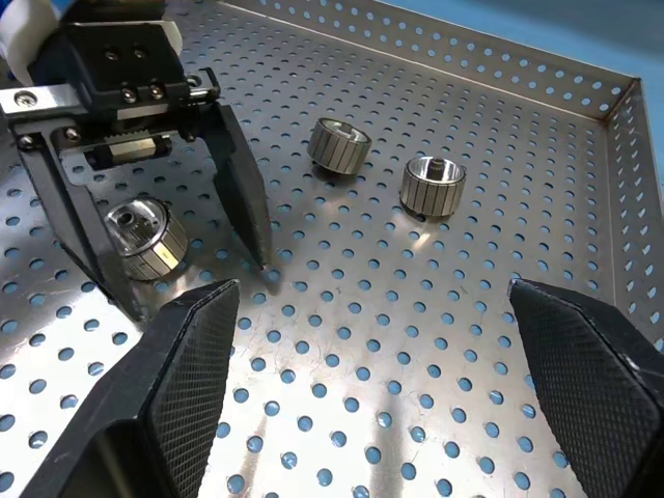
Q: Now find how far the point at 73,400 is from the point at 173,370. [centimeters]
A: Around 13.1 centimeters
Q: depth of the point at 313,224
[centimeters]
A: Around 23.1 centimeters
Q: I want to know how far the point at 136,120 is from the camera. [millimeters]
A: Around 165 millimeters
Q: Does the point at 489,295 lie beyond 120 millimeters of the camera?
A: Yes
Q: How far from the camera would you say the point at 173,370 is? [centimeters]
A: Around 6.4 centimeters
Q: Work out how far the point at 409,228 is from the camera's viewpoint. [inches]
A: Around 9.4 inches
